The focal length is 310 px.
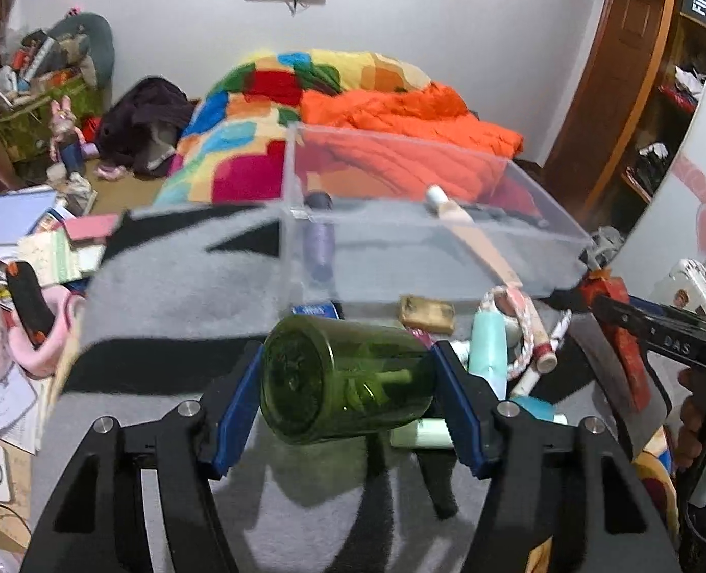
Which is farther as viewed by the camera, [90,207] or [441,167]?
[90,207]

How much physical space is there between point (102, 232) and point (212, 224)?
0.47 meters

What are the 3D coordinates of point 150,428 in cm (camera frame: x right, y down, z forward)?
(-5.3, 3.9, 6.5)

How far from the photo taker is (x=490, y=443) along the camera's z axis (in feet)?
0.21

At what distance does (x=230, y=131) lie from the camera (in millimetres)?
578

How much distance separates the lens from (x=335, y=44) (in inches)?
50.69

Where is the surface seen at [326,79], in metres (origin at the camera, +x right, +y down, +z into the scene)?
(-0.072, -0.575, 0.737)

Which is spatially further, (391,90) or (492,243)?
(391,90)

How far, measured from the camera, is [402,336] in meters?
0.11

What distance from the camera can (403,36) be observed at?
4.250 feet

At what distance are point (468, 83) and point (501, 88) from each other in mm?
270

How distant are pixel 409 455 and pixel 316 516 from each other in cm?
5.7

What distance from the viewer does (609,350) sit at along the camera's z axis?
226 mm

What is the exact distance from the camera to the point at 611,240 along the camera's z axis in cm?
121.9

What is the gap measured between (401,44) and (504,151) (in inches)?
51.69

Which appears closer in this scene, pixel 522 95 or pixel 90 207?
pixel 90 207

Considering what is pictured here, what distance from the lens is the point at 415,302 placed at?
8.49 inches

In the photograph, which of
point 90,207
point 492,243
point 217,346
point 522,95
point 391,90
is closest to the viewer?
point 217,346

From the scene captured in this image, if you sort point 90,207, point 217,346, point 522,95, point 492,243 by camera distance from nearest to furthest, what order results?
1. point 217,346
2. point 492,243
3. point 90,207
4. point 522,95

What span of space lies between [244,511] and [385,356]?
4.05 inches

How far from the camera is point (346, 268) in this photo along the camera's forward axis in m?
0.20

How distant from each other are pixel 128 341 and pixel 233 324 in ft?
0.23

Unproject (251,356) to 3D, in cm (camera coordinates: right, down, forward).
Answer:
(-3.4, 2.3, 9.9)
